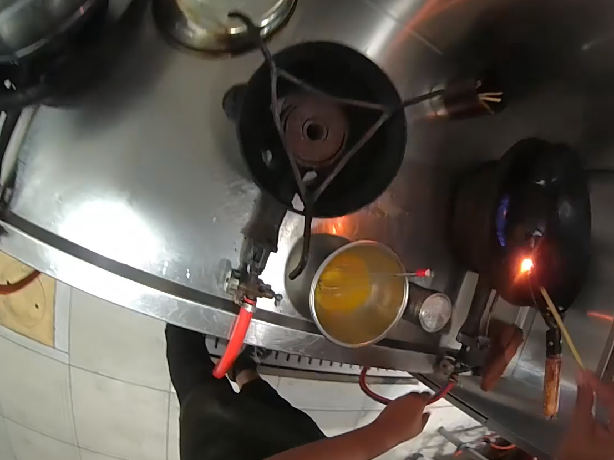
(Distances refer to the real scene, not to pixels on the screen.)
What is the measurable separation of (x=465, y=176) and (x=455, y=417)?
1.814 meters

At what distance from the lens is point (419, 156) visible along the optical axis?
555 mm

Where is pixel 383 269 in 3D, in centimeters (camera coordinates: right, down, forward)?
(11.5, 6.1, 50.7)

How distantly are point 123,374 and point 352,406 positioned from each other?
2.878 ft

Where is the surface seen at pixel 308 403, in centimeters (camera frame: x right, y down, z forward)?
(-2.3, 64.6, 116.7)

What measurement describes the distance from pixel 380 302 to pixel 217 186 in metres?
0.301

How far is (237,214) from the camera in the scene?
1.559 ft

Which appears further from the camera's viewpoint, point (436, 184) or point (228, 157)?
point (436, 184)

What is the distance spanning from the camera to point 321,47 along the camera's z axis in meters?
0.467

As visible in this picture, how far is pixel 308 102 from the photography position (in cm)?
42.2

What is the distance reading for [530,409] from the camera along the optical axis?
714 millimetres

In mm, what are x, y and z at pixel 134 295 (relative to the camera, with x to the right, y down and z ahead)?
(-242, 86, 422)

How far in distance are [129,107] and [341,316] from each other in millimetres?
440

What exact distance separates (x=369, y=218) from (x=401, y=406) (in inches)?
12.07

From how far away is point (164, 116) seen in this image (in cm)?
43.3

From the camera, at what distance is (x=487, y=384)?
0.641 meters

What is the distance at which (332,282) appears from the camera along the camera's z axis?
0.503m

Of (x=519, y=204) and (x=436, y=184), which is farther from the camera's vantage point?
(x=436, y=184)

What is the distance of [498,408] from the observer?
768 mm

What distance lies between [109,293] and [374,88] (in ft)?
1.495
